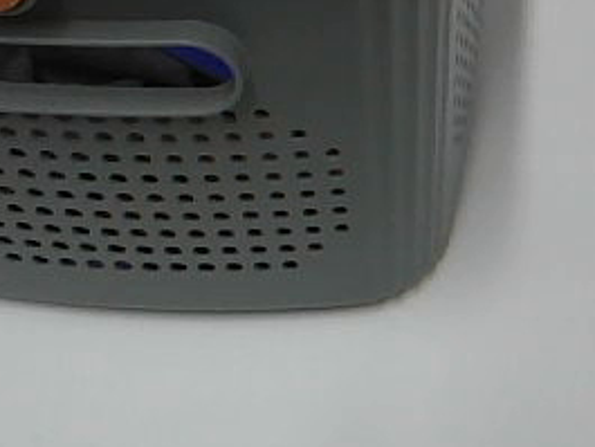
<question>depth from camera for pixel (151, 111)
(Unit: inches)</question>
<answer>13.5</answer>
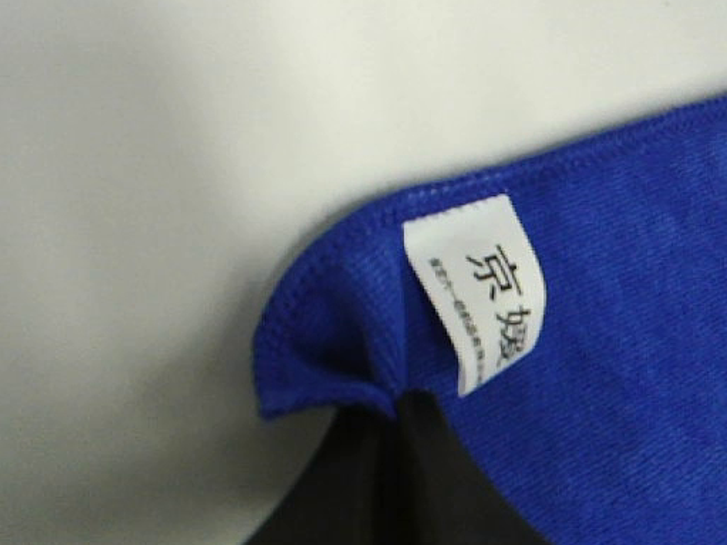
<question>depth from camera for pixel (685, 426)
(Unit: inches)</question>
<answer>6.3</answer>
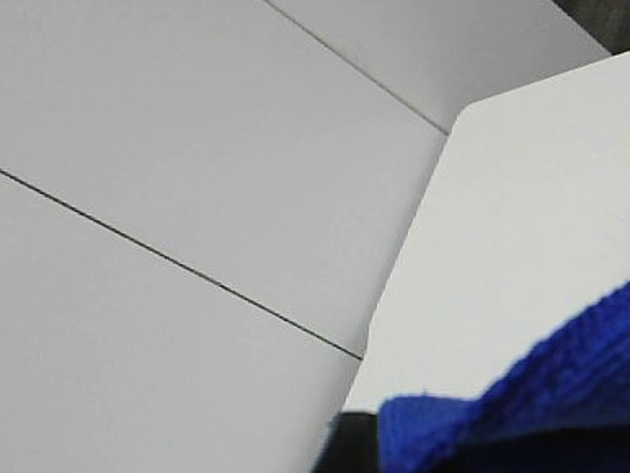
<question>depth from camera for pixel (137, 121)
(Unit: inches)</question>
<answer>44.3</answer>
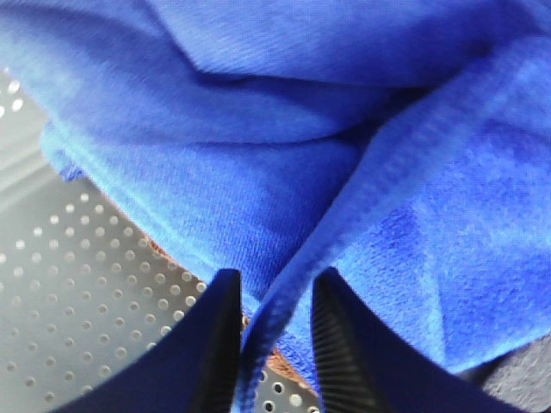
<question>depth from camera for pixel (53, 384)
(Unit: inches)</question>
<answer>6.9</answer>
